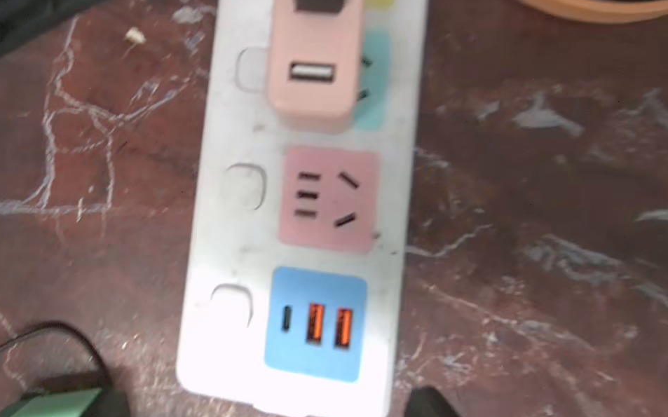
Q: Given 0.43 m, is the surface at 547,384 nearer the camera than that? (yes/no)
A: Yes
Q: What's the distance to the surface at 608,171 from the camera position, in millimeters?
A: 206
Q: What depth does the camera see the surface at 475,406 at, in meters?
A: 0.210
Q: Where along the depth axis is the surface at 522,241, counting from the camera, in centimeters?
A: 20.7
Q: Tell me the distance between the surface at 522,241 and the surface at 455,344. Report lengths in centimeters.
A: 4.7
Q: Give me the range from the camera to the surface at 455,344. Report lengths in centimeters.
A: 20.8
